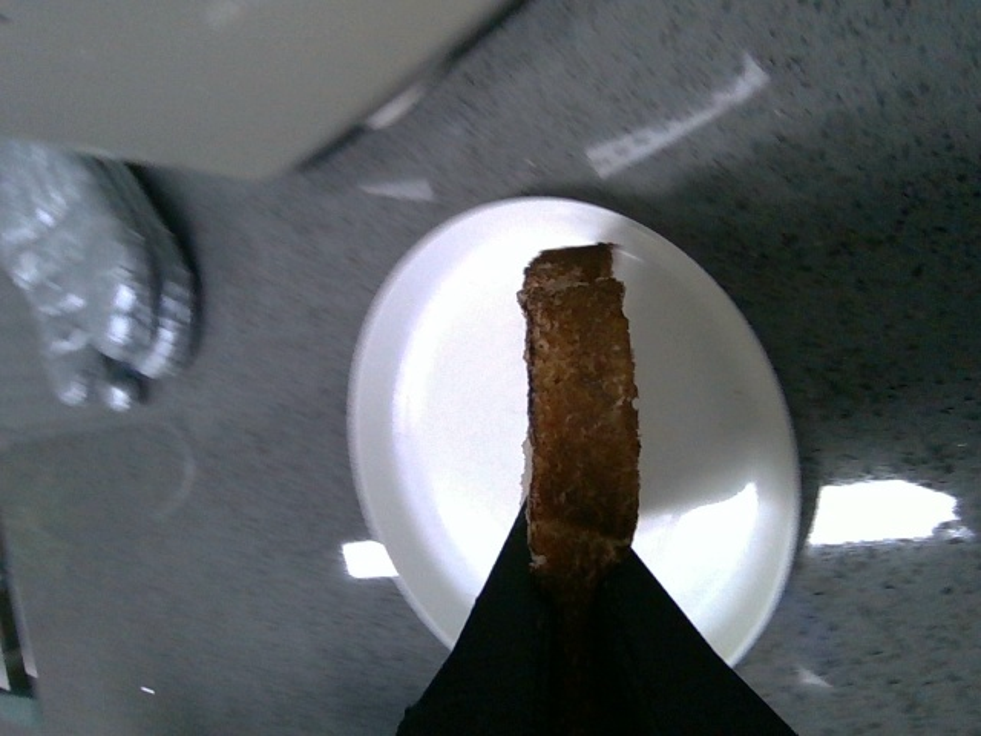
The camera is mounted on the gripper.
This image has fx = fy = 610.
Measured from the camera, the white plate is 26 centimetres away.
